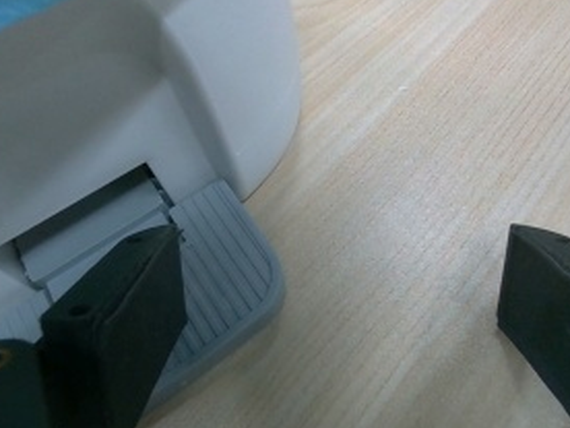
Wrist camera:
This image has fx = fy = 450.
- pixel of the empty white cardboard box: not in frame
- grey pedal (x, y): (215, 273)
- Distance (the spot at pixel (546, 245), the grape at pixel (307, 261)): not in view
